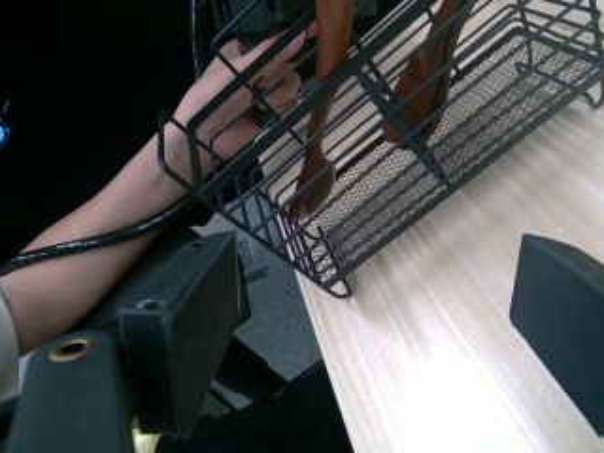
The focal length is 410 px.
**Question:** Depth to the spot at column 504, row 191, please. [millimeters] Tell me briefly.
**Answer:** Maybe 239 mm.

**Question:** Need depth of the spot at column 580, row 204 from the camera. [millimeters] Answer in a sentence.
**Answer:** That's 206 mm.

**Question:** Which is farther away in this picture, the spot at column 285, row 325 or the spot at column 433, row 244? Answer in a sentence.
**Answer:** I think the spot at column 285, row 325.

